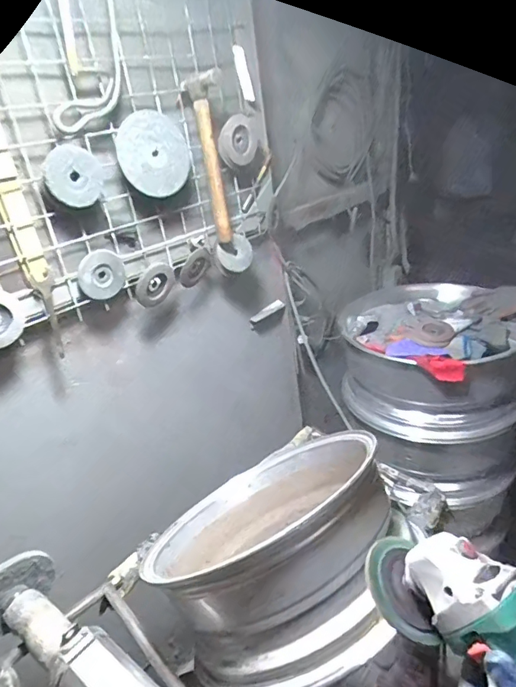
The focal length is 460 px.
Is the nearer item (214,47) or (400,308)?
(214,47)

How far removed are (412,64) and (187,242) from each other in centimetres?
72.8

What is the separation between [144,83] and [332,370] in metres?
0.888

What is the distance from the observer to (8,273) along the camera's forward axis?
0.734 meters

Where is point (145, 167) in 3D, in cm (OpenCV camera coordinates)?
(-19.7, -30.8, 81.2)

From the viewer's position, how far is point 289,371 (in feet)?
4.019

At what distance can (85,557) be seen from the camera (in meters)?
1.011

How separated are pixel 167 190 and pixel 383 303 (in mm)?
758

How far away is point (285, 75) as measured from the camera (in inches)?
43.57

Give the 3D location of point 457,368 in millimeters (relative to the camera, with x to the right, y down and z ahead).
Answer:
(437, 55, 1015)

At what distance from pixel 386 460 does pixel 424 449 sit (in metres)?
0.102

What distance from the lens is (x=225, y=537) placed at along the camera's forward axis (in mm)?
883

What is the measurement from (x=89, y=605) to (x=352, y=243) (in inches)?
38.91

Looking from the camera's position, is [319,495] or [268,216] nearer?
[319,495]

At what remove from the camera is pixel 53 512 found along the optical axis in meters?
0.971

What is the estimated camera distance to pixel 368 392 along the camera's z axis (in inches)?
46.18

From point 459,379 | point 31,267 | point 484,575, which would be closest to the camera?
point 484,575

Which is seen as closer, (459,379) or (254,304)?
(459,379)

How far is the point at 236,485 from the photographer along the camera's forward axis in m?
0.943

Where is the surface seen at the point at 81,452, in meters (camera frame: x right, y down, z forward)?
(-0.375, 0.232, 0.984)

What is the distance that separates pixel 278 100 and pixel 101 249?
62.4 centimetres

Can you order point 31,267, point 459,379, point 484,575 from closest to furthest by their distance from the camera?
1. point 484,575
2. point 31,267
3. point 459,379

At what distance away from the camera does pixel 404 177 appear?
1430 millimetres
